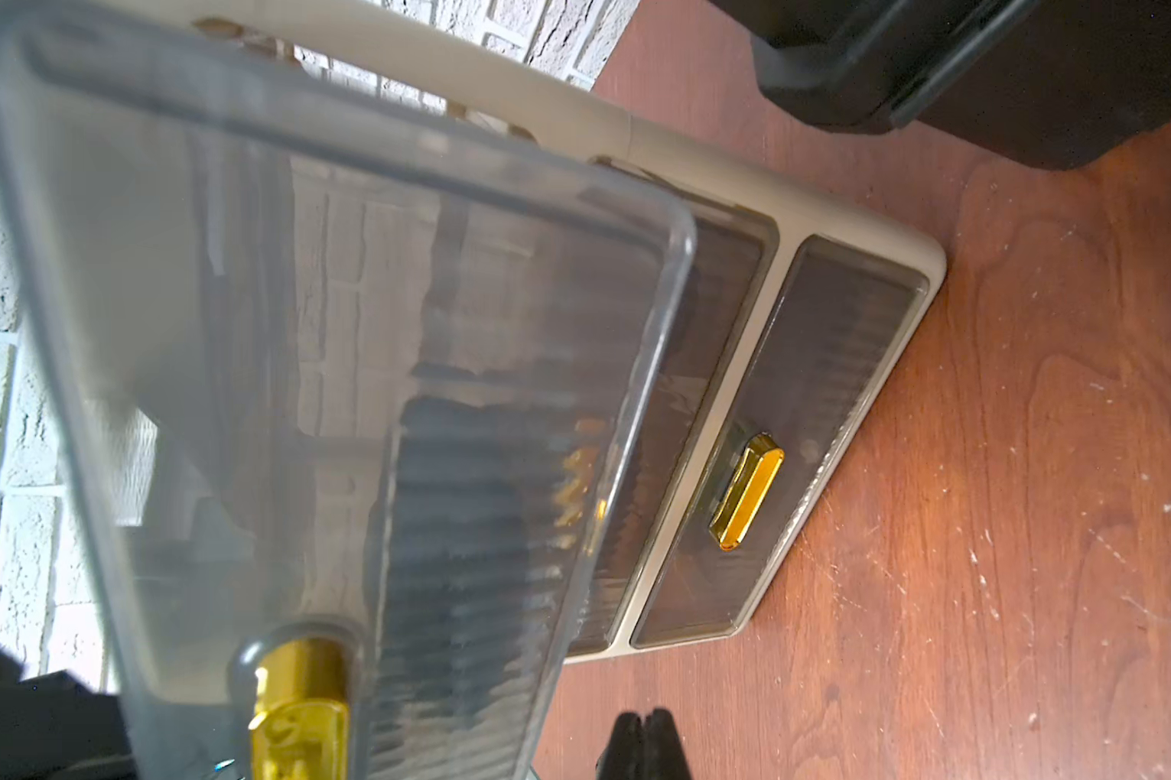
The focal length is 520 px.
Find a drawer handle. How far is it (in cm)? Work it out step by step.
Pixel: (762, 456)
Endpoints: (719, 545), (771, 438)
Size in the image = sqrt((771 - 719)**2 + (545 - 438)**2) = 119 px
Real size ~ 4.8 cm
Depth = focal length * real size / size in the image = 520 * 4.8 / 119 = 21.0 cm
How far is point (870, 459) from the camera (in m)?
0.222
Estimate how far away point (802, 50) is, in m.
0.110
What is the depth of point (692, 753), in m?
0.326
